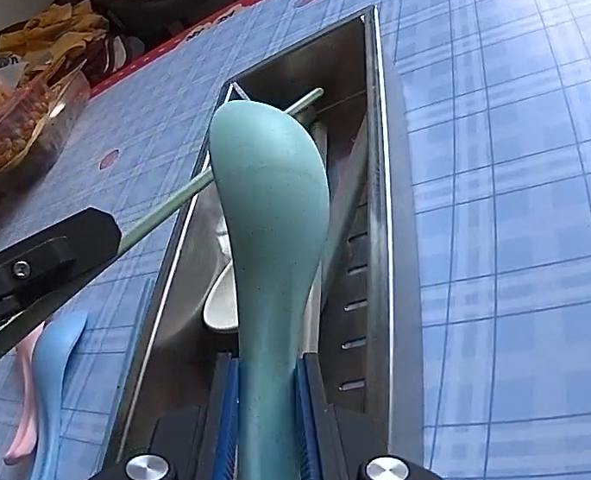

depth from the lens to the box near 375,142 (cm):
17.4
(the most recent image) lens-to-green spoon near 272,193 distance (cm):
13.0
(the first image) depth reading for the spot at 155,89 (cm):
49.9
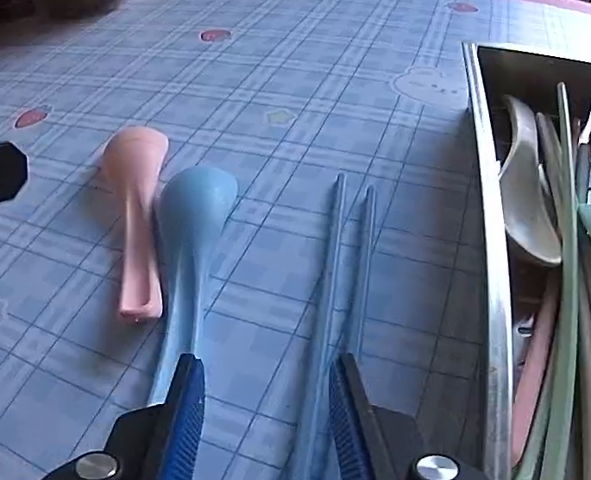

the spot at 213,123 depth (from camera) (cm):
30.3
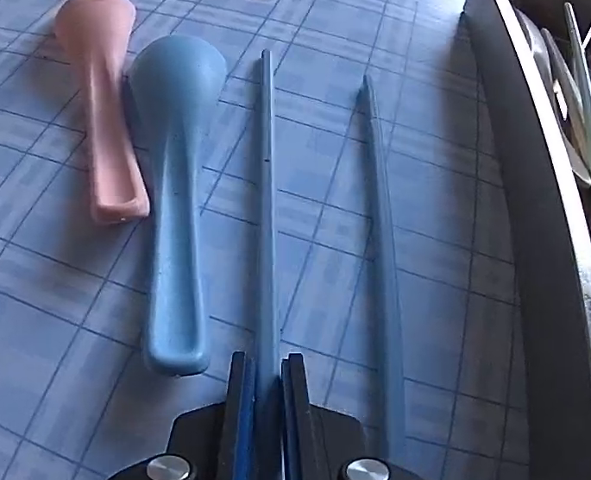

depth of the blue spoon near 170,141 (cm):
16.2
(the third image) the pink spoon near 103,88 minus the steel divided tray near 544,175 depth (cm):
3.0
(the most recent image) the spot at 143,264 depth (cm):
14.7
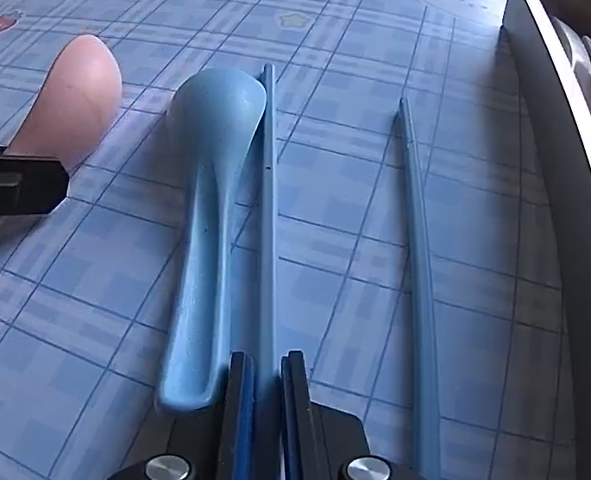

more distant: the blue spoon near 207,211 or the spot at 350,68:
spot at 350,68
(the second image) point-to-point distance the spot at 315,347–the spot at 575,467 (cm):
10.0
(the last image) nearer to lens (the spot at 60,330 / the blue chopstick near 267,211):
spot at 60,330
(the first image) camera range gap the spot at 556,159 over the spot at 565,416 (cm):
5.3
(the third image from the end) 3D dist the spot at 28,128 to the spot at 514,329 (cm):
31.2
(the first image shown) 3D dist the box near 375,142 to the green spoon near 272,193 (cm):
5.9
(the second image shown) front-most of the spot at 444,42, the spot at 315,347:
spot at 315,347
